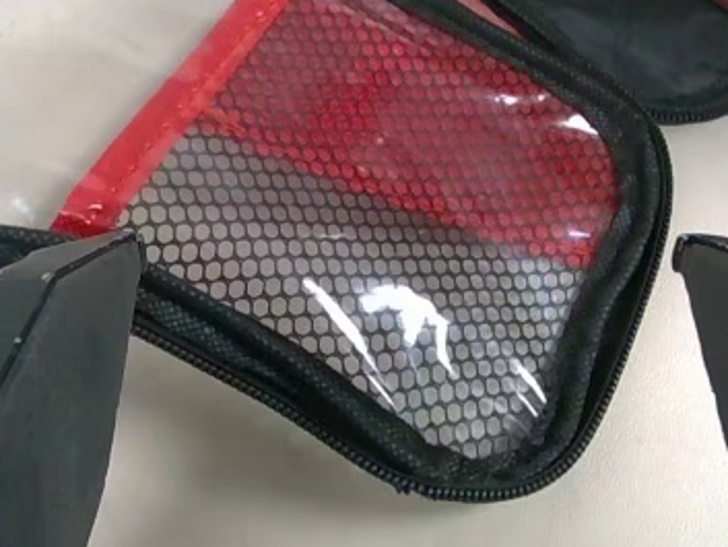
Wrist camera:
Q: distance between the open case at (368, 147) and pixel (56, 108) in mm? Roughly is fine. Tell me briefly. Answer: 80 millimetres
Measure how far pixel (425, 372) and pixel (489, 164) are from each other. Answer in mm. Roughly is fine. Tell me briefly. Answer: Looks like 56 millimetres.
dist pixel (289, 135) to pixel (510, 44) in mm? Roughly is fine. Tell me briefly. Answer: About 67 millimetres apart.
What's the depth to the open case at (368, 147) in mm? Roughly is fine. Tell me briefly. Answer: The open case at (368, 147) sits about 181 millimetres away.
